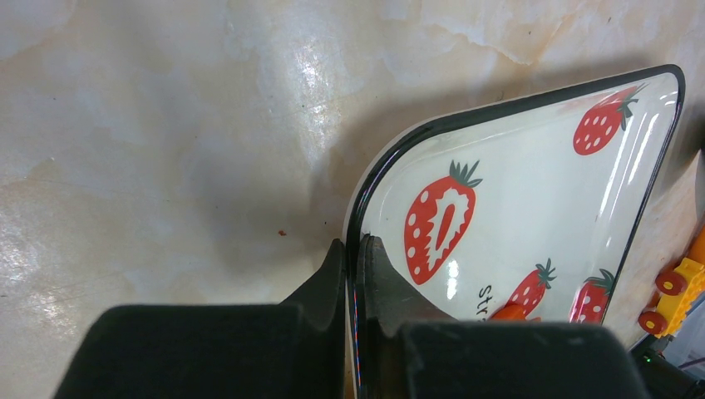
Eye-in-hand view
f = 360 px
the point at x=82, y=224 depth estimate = 10.5 centimetres
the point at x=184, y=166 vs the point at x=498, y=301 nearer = the point at x=184, y=166
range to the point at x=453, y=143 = 16.6 centimetres
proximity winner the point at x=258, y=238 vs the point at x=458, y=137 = the point at x=258, y=238
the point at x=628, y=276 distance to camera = 38.2 centimetres
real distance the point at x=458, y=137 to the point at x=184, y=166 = 11.6 centimetres
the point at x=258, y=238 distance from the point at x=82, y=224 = 5.4 centimetres
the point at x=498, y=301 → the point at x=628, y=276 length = 23.7 centimetres
